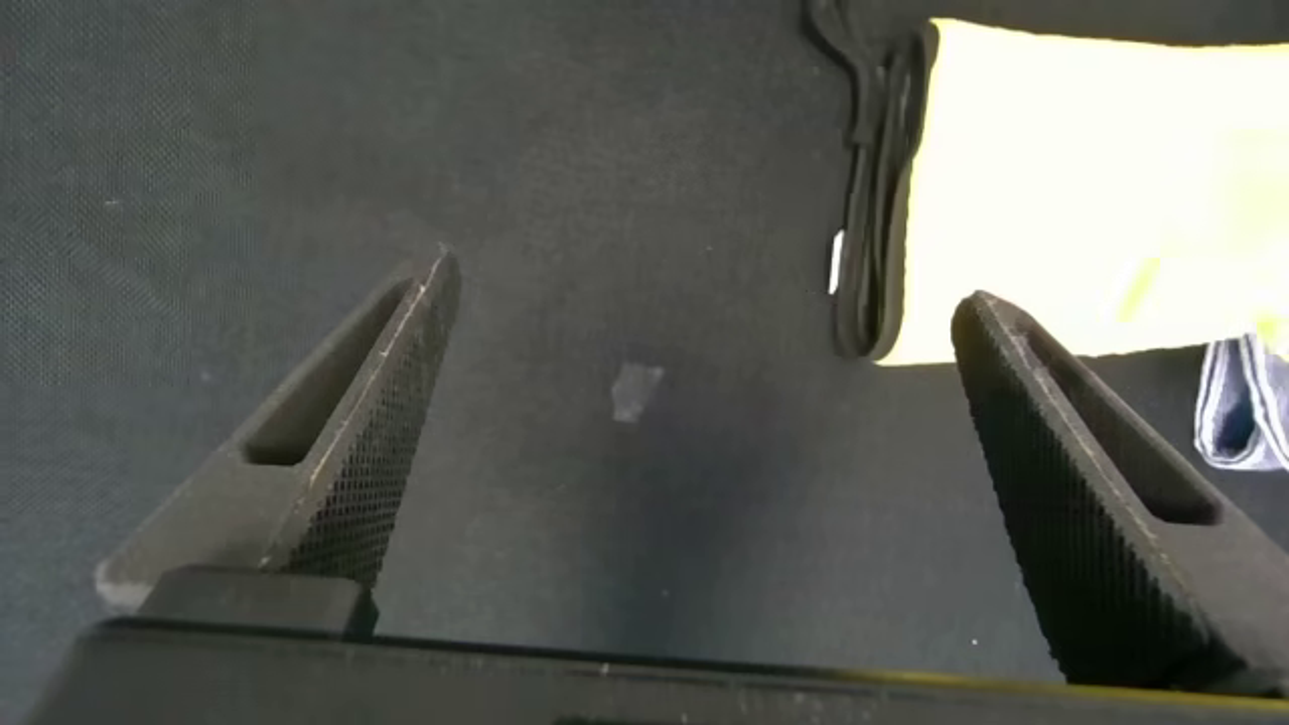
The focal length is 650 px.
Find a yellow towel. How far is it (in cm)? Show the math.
Pixel: (1090, 182)
Endpoints: (1085, 41), (1085, 353)
Span in pixels = 353 − 41 = 312 px
Real span ≈ 14.7 cm
Distance from the camera = focal length × real span / span in pixels = 650 × 14.7 / 312 = 30.6 cm
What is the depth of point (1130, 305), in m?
0.325
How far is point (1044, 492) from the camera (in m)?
0.097
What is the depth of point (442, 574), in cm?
27.5
